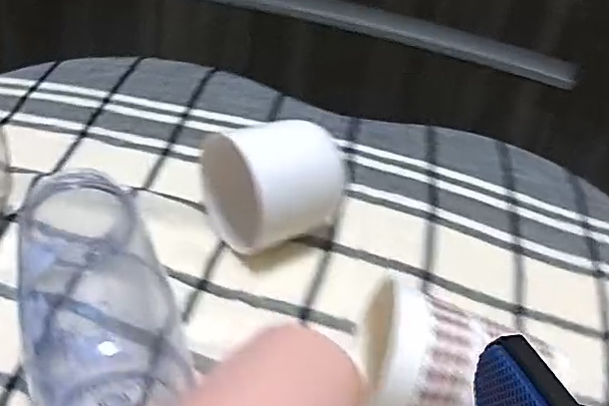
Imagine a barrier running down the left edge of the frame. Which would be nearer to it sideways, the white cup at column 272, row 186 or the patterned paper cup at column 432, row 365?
The white cup

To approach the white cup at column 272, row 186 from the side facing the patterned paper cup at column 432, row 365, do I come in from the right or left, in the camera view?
Right

